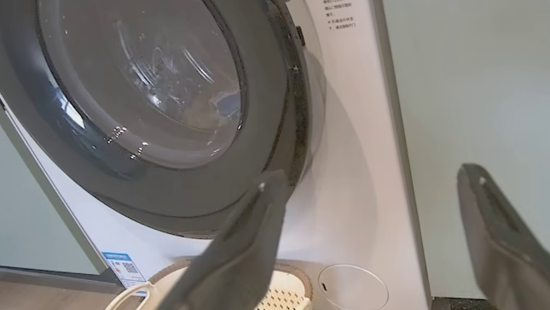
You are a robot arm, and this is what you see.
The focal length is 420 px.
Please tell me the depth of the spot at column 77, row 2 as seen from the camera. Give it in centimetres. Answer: Somewhere near 56.9 centimetres.
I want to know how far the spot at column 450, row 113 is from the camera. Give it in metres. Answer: Its depth is about 0.414 metres.
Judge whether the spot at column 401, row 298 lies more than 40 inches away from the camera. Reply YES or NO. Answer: NO.
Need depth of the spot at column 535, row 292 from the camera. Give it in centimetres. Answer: Its depth is about 6.5 centimetres.
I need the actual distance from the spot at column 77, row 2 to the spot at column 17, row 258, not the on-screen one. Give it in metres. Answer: They're about 0.658 metres apart.
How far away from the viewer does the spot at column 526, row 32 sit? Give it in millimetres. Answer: 339 millimetres from the camera.
